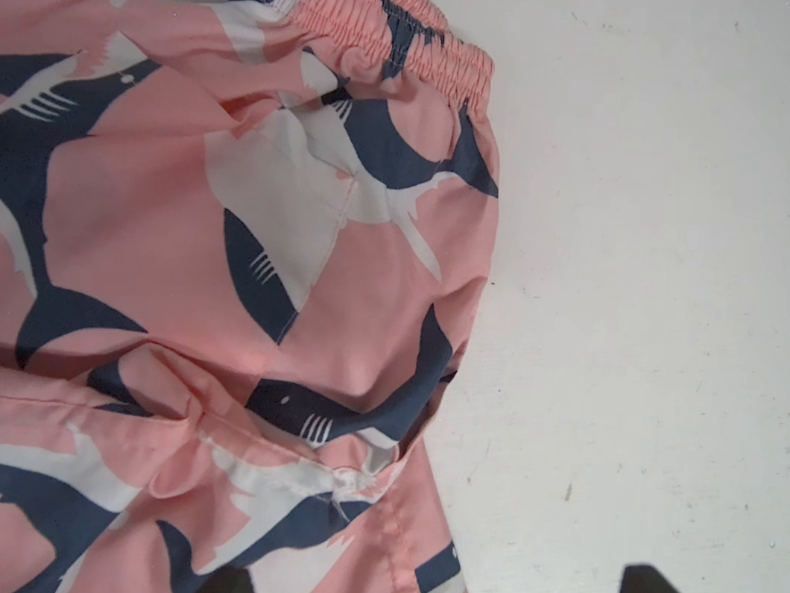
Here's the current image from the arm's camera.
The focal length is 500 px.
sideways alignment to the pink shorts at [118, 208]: 11.1 cm left.
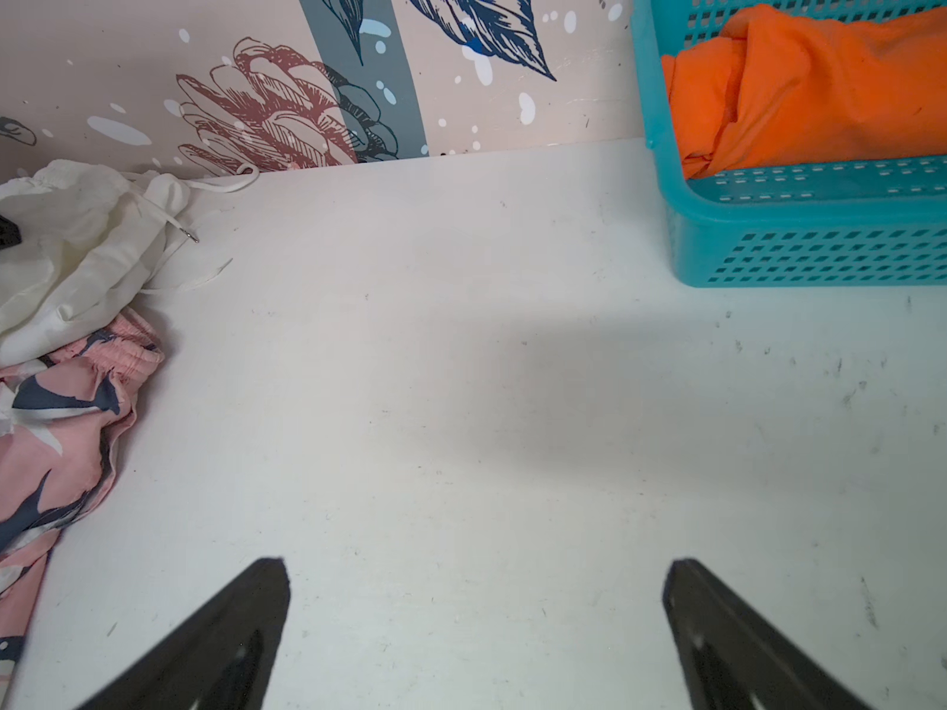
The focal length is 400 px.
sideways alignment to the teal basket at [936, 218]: 23.3 cm right.
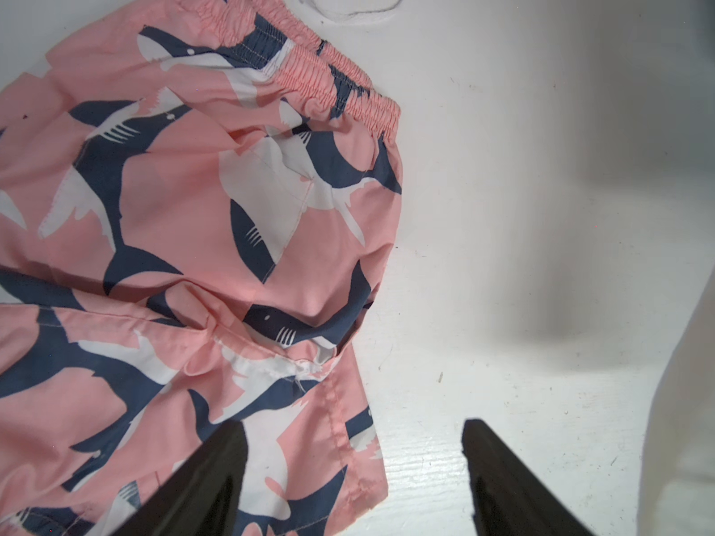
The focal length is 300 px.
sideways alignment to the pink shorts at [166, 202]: 10.6 cm left.
